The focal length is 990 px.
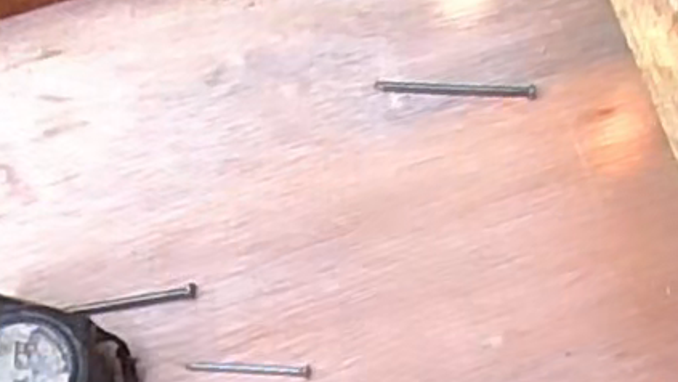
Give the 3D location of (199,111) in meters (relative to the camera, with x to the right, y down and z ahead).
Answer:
(-0.064, -0.037, 0.463)

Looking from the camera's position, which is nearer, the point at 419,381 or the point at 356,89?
the point at 419,381

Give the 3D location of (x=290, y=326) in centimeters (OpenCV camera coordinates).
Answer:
(-2.1, 5.8, 42.8)

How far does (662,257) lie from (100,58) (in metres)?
0.275

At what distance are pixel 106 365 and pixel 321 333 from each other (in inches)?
3.50

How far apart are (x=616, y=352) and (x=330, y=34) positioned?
19.6 centimetres

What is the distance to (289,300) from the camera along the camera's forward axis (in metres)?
0.432

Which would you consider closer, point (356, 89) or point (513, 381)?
point (513, 381)

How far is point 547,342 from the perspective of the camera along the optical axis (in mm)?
420

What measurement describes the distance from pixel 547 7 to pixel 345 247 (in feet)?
0.499

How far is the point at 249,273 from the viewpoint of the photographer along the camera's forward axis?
437mm

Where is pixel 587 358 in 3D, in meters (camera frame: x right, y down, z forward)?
(0.107, 0.072, 0.416)

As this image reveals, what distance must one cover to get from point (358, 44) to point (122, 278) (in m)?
0.151

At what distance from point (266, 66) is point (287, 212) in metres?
0.073

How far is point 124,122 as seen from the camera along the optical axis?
0.464 meters

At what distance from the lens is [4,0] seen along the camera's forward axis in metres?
0.479

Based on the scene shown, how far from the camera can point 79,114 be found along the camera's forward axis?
465 mm

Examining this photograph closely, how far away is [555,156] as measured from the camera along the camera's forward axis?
1.449 ft

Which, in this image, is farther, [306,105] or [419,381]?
[306,105]

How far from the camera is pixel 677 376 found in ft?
1.341

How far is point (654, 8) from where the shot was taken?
347mm
